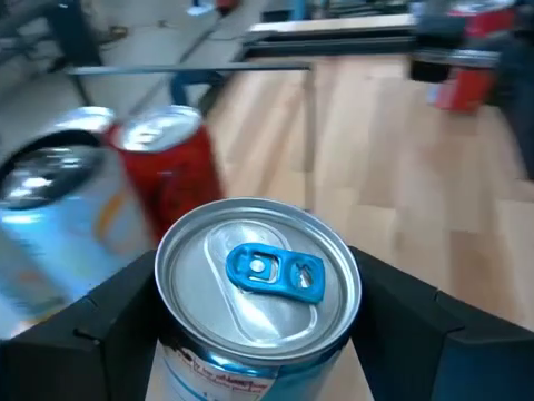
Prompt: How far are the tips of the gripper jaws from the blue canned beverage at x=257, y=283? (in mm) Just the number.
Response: 27

